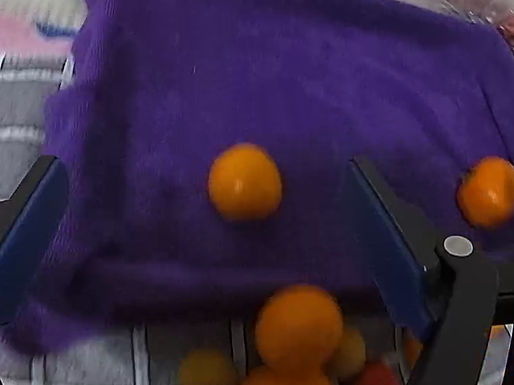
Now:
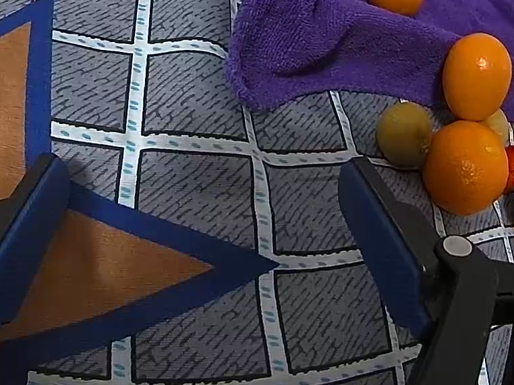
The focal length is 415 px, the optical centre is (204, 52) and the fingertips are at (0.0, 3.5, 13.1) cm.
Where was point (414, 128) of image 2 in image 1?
[211, 381]
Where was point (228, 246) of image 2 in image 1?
out of view
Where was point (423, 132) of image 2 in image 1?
out of view
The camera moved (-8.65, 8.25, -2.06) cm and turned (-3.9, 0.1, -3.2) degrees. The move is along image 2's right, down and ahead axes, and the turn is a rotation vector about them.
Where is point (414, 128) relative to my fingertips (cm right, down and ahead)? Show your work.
In image 1: (211, 381)
Lens distortion: too large to triangulate
Depth ≈ 14.4 cm
Right of the camera ≈ 8.1 cm
Down from the camera ≈ 2.9 cm
Offset = (right, down, depth) - fingertips = (8.1, 2.9, 14.4) - (0.0, 3.5, 13.1) = (8.1, -0.6, 1.3) cm
Between the fingers? no
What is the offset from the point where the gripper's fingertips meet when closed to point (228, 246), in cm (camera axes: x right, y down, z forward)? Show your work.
In image 1: out of view, so can't triangulate
Depth ≈ 11.2 cm
Right of the camera ≈ 0.7 cm
Down from the camera ≈ 5.7 cm
Offset = (right, down, depth) - fingertips = (0.7, 5.7, 11.2) - (0.0, 3.5, 13.1) = (0.7, 2.2, -1.9) cm
Between the fingers? maybe
